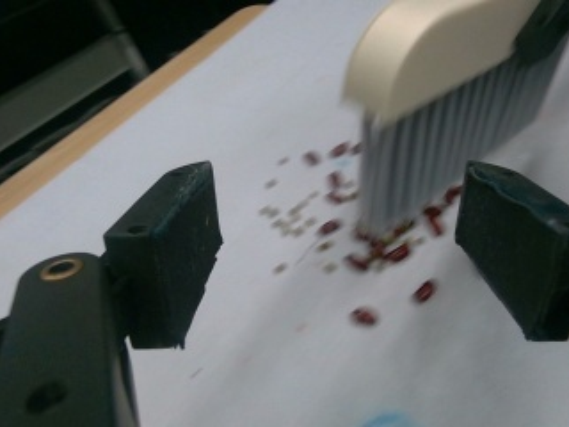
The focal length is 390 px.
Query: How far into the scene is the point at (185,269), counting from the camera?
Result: I'd estimate 0.088 m.
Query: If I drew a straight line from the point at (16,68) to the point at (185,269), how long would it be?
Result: About 1.754 m apart.
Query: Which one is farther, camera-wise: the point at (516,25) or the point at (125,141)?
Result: Probably the point at (125,141).
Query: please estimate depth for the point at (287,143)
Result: It's about 0.344 m away.
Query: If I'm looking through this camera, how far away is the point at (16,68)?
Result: Looks like 1.471 m.
